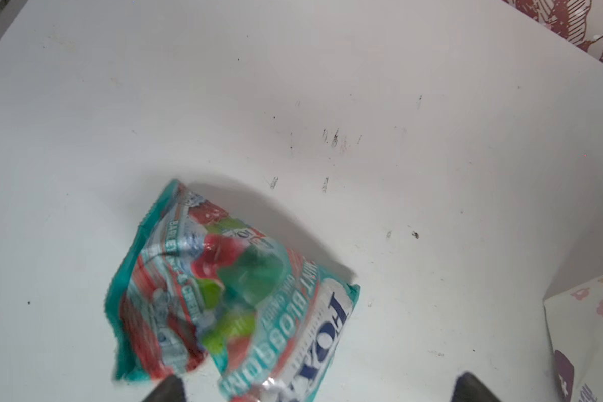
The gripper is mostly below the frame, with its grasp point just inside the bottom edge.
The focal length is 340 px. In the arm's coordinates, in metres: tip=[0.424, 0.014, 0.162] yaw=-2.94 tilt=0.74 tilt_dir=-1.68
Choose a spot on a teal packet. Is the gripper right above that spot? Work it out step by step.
Teal packet: at (212, 290)
Spot straight below the gripper: (271, 346)
Error right in the image ≈ -0.029 m
Error up in the image ≈ 0.024 m
Image right, in the arm's axes = (cos(yaw), sin(yaw)) = (cos(-2.94), sin(-2.94)) = (-0.980, -0.200)
Image up, in the arm's axes = (-sin(yaw), cos(yaw)) = (0.200, -0.980)
Move = error right × image right + error up × image up = -0.029 × (-0.980, -0.200) + 0.024 × (0.200, -0.980) = (0.033, -0.018) m
Target = tip + move = (0.424, 0.014) + (0.033, -0.018) = (0.457, -0.004) m
Length of the move = √(0.033² + (-0.018)²) = 0.038 m
Lined up (within 0.02 m)? 0.038 ≥ 0.02, so no
